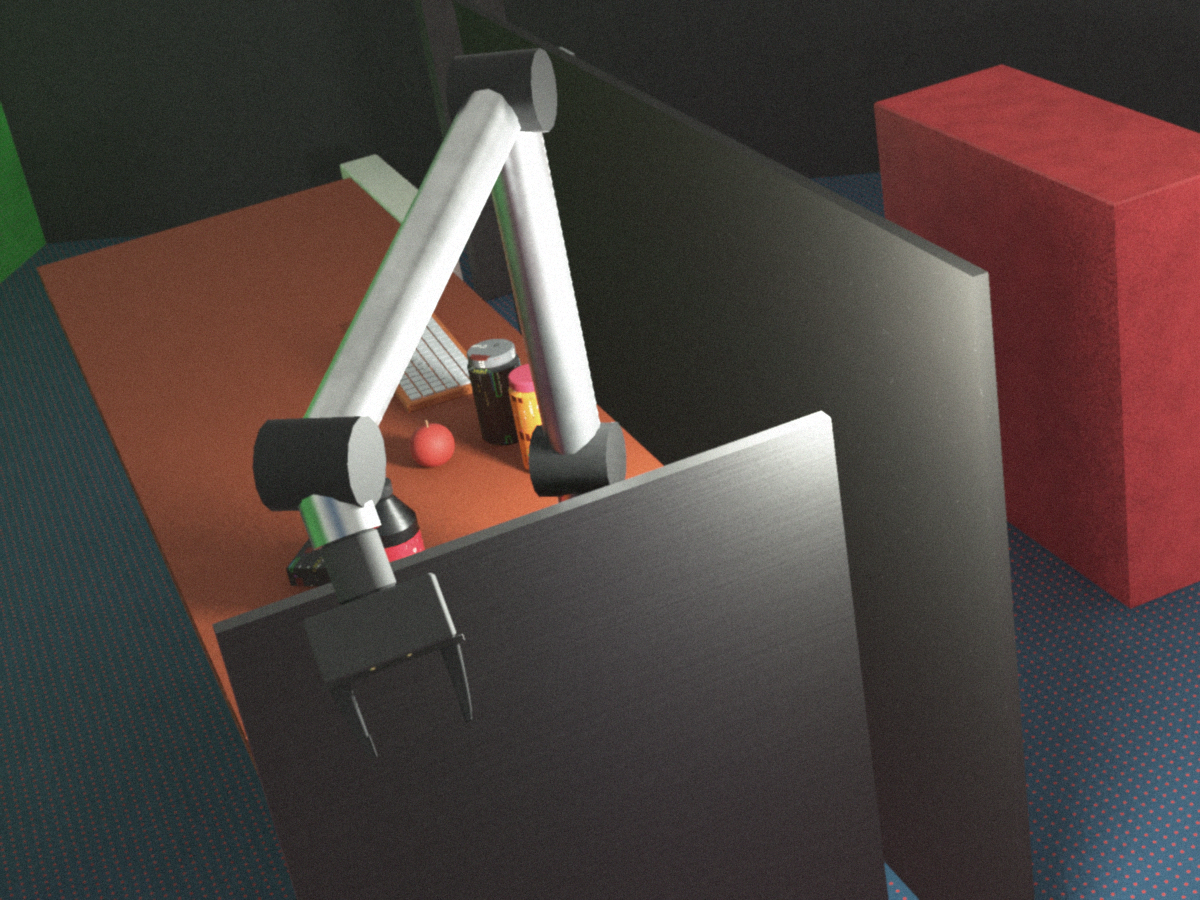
From where this photo was taken, how far away is the jar seen at 493,389, in meters?
=> 2.55 meters
Of pixel 678,18 and pixel 440,685, which is a longer way from the camera?
=> Pixel 678,18
Report the depth value at pixel 761,120. Give it in meters.
=> 5.76 meters
Work out whether pixel 479,394 or pixel 1152,826 is the more distant one.
=> Pixel 1152,826
I'd like to know the distance between pixel 479,394 and pixel 462,18. Give it in meters.
=> 1.38 meters
depth from camera for pixel 462,18
Give it in meters.
=> 3.71 meters
